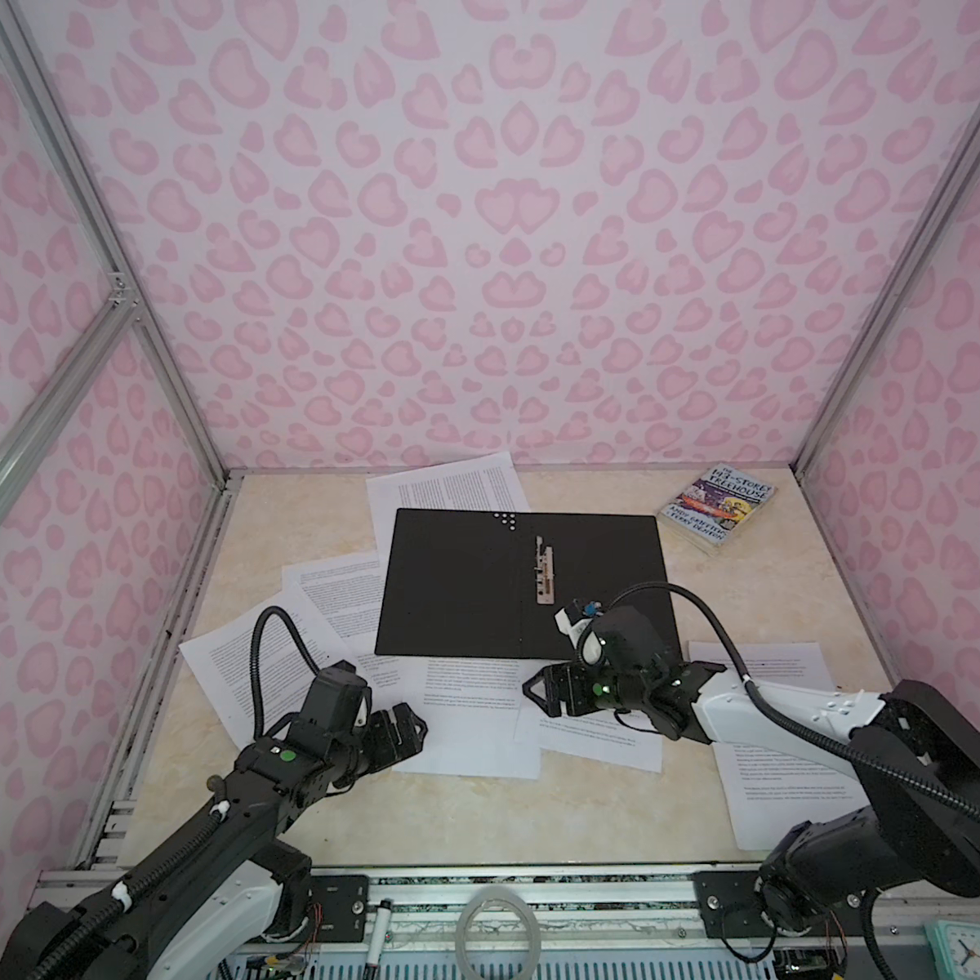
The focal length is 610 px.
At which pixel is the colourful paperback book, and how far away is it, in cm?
(718, 503), 114.7 cm
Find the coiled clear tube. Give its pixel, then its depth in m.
(491, 892), 0.785 m
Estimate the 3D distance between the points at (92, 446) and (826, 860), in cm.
104.7
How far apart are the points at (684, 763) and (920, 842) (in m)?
0.426
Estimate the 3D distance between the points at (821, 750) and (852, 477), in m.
0.838
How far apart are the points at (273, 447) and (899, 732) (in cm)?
109.6
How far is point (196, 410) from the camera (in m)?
1.145
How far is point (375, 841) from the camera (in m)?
0.804
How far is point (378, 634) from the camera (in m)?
0.997
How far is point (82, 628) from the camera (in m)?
0.867
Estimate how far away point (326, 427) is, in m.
1.195
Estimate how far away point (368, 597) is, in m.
1.044
